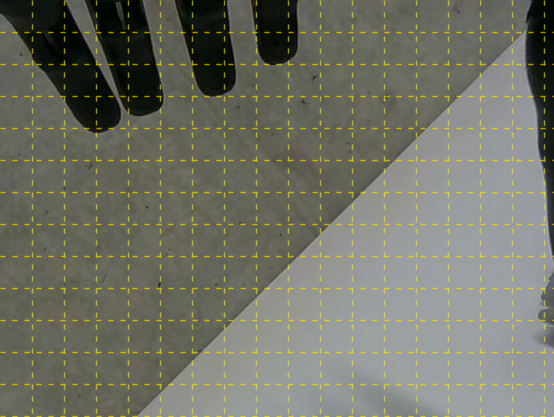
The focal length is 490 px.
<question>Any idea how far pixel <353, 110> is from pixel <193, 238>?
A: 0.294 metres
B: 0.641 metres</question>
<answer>A</answer>
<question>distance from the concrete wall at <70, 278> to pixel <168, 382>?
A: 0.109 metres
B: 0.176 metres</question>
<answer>B</answer>
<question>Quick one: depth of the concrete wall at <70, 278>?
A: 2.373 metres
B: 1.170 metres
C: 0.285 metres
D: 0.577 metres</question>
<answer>D</answer>
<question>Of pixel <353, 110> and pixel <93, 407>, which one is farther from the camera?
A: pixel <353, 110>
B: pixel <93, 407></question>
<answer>A</answer>
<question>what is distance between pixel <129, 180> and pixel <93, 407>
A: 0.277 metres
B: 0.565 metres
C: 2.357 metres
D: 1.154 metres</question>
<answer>A</answer>
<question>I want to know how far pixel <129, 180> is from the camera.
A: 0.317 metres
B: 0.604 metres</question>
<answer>B</answer>
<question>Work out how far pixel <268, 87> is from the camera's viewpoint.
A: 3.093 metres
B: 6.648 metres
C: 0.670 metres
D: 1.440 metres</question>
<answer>C</answer>
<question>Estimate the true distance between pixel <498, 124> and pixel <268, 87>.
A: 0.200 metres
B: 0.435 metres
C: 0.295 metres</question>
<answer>C</answer>
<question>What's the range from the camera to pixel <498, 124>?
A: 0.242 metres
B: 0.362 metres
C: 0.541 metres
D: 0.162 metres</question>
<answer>C</answer>
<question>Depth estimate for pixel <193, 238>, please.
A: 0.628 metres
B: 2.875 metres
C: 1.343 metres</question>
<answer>A</answer>
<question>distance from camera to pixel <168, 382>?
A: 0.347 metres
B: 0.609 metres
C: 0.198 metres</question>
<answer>B</answer>
